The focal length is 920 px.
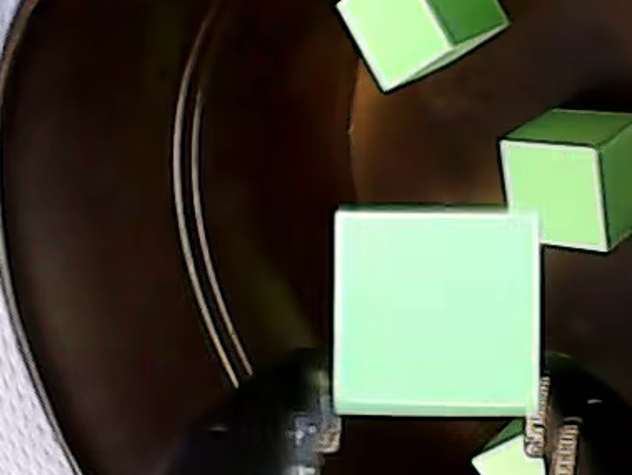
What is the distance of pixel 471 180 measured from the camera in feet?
0.732

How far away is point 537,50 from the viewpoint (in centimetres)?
19.5

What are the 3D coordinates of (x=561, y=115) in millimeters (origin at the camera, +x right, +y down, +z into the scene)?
(51, -26, 187)

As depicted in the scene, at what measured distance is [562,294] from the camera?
0.218 m

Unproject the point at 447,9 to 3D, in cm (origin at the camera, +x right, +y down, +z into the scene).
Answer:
(2.6, -4.6, 17.9)

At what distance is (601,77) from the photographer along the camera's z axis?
7.37 inches

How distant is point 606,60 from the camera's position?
7.27 inches

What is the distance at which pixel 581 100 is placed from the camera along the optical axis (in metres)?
0.193

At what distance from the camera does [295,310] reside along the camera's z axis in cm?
24.5

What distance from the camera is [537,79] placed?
0.198m

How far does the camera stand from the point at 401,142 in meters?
0.232
